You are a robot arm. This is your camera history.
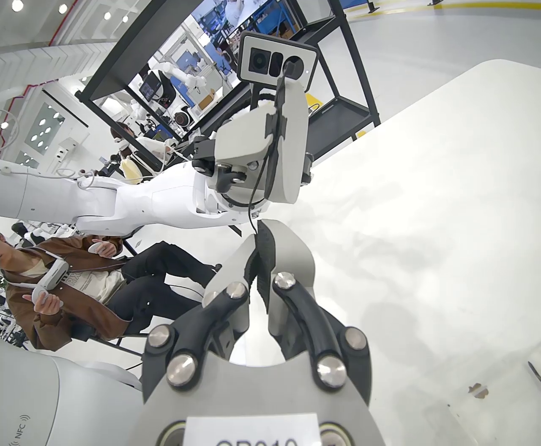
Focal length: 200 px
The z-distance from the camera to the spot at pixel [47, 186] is 31.6 cm.
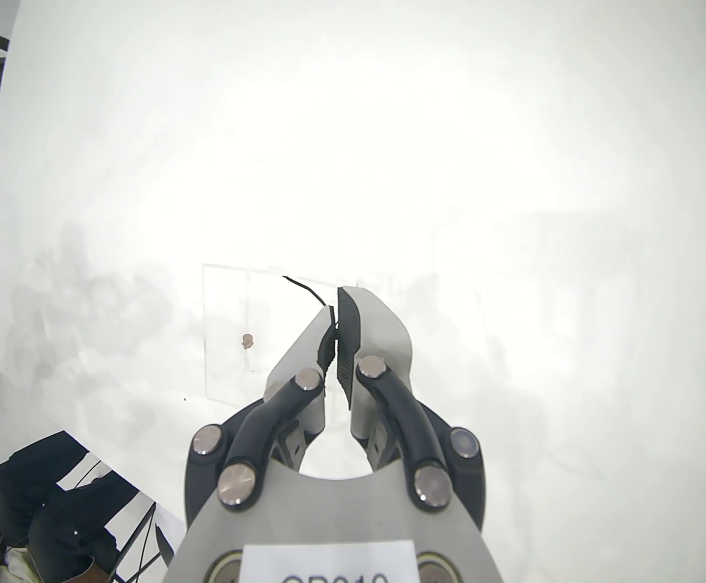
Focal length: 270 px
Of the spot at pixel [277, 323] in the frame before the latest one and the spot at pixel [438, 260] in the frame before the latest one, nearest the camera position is the spot at pixel [277, 323] in the frame before the latest one.
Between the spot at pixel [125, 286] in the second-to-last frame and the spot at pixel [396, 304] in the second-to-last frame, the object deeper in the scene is the spot at pixel [125, 286] in the second-to-last frame.
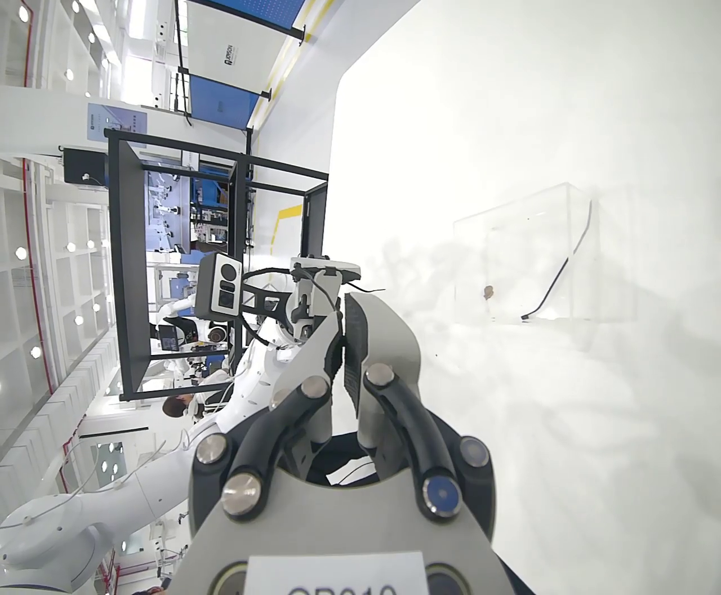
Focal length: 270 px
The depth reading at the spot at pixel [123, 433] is 404.7 cm.
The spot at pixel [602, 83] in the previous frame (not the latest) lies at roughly 13.2 cm from the camera.
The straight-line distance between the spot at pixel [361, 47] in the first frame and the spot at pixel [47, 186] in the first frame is 301.1 cm.
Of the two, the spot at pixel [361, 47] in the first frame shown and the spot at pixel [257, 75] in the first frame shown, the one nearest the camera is the spot at pixel [257, 75] in the first frame shown.
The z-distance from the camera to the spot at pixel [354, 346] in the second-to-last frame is 9.6 cm.
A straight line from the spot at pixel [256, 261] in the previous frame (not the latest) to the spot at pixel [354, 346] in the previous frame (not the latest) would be 13.5 cm long.
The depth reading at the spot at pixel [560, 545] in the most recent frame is 19.9 cm.
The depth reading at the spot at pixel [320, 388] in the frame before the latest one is 8.0 cm.
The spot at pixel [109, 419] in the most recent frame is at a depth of 396.0 cm.
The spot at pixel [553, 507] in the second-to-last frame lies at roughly 17.1 cm from the camera.
